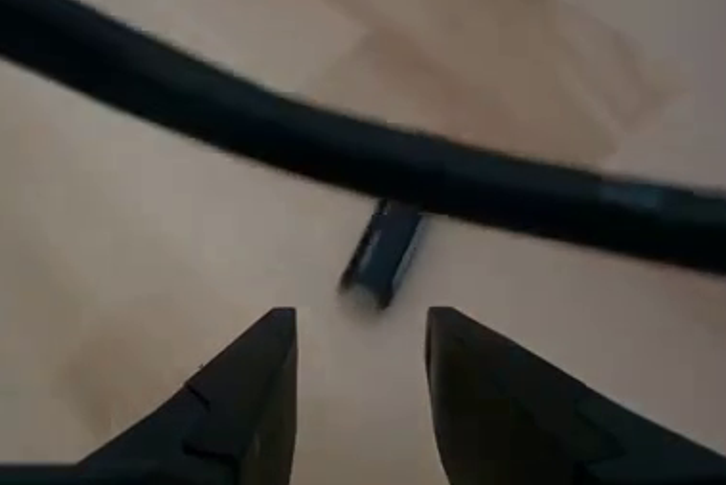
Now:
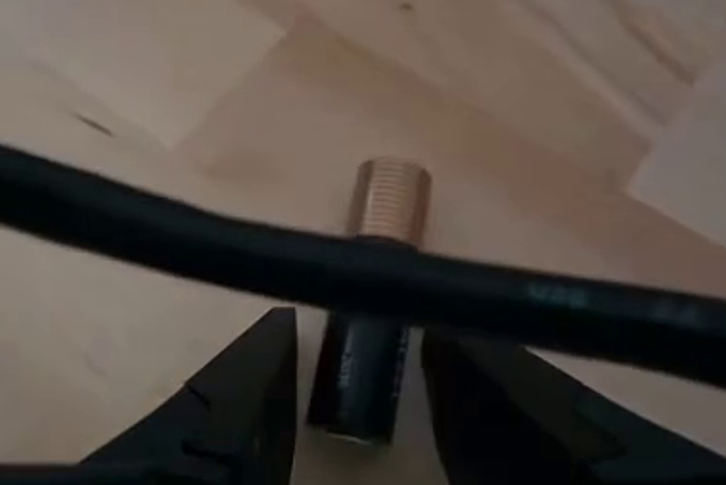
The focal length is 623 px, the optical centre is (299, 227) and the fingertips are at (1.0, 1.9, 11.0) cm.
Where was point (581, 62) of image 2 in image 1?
[582, 82]
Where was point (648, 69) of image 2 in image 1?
[629, 93]
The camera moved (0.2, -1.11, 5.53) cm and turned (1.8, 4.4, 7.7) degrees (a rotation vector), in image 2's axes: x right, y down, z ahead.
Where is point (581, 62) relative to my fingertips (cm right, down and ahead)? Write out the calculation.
In image 1: (582, 82)
Lens distortion: small
Without the rotation = (582, 82) rotated by (-1.8, -4.4, -7.7) degrees = (505, 74)
Disparity in x = 505 - 581 = -76 px
Pixels from centre = 505 - 299 = 206 px
Depth = (focal length × move right - pixels from centre × move ahead) / disparity = (623 × 0.2 - 206 × 5.53) / (-76) = (124.6 - 1139.18) / (-76) = -1014.58 / (-76) = 13.3 cm
Right of the camera = (x - centre x) × depth / focal length = (581 - 299) × 13.3 / 623 = 6.0 cm
Down from the camera = (y - centre y) × depth / focal length = (62 - 227) × 13.3 / 623 = -3.5 cm
Offset = (right, down, depth) - fingertips = (6.0, -3.5, 13.3) - (1.0, 1.9, 11.0) = (5.0, -5.4, 2.3) cm
Between the fingers? no
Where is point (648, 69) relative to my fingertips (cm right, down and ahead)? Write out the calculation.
In image 1: (629, 93)
Lens distortion: small
Without the rotation = (629, 93) rotated by (-1.8, -4.4, -7.7) degrees = (550, 80)
Disparity in x = 550 - 648 = -98 px
Pixels from centre = 550 - 299 = 251 px
Depth = (focal length × move right - pixels from centre × move ahead) / disparity = (623 × 0.2 - 251 × 5.53) / (-98) = (124.6 - 1388.03) / (-98) = -1263.43 / (-98) = 12.9 cm
Right of the camera = (x - centre x) × depth / focal length = (648 - 299) × 12.9 / 623 = 7.2 cm
Down from the camera = (y - centre y) × depth / focal length = (69 - 227) × 12.9 / 623 = -3.3 cm
Offset = (right, down, depth) - fingertips = (7.2, -3.3, 12.9) - (1.0, 1.9, 11.0) = (6.2, -5.2, 1.9) cm
Between the fingers? no
